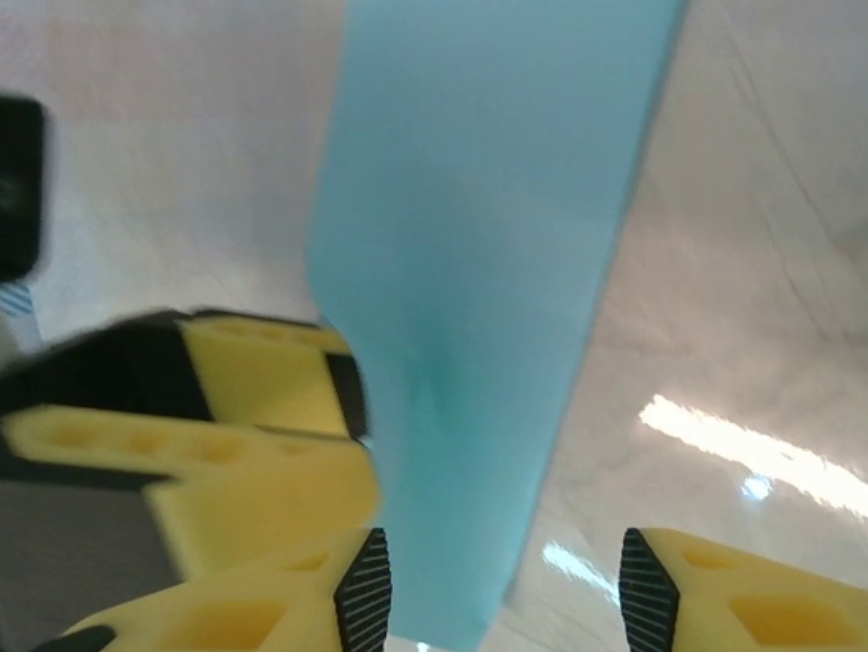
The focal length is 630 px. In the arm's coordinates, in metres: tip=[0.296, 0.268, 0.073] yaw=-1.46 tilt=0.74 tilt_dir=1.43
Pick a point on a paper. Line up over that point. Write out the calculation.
Paper: at (487, 242)
Where the gripper would land: (689, 420)
Error right in the image ~ -0.059 m
Error up in the image ~ 0.033 m
Image right, in the arm's axes = (cos(yaw), sin(yaw)) = (cos(-1.46), sin(-1.46)) = (0.111, -0.994)
Image up, in the arm's axes = (-sin(yaw), cos(yaw)) = (0.994, 0.111)
Move = error right * image right + error up * image up = -0.059 * (0.111, -0.994) + 0.033 * (0.994, 0.111) = (0.026, 0.062) m
Goal = tip + move = (0.296, 0.268) + (0.026, 0.062) = (0.322, 0.330) m
Distance to move = sqrt(0.026**2 + 0.062**2) = 0.067 m
Already lined up (within 0.02 m)? 0.067 >= 0.02, so no
